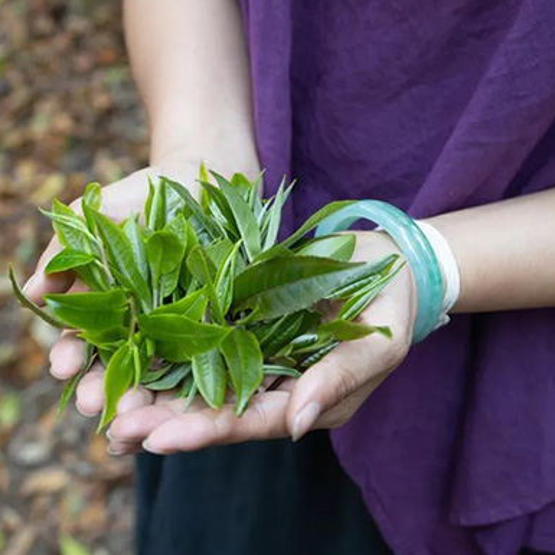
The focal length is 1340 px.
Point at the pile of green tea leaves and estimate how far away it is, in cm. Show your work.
Position in the image: (206, 291)
Edge pixels: (13, 289), (394, 274)
Size in the image = √((394 − 13)² + (289 − 274)²) = 381 px
Real size ≈ 18.0 cm
Distance = focal length × real size ÷ size in the image = 1340 × 18.0 ÷ 381 = 63.3 cm
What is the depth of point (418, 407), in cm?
72.1
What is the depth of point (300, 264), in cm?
61.0
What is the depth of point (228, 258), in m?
0.625
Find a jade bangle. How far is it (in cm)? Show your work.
Position in the image: (407, 248)
Edge pixels: (359, 201), (441, 307)
Size in the image = √((441 − 359)² + (307 − 201)²) = 134 px
Real size ≈ 6.4 cm
Distance = focal length × real size ÷ size in the image = 1340 × 6.4 ÷ 134 = 64.0 cm
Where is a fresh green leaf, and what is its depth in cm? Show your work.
Position in the image: (289, 284)
Edge pixels: (234, 297), (359, 265)
Size in the image = √((359 − 234)² + (297 − 265)²) = 129 px
Real size ≈ 5.9 cm
Distance = focal length × real size ÷ size in the image = 1340 × 5.9 ÷ 129 = 61.3 cm
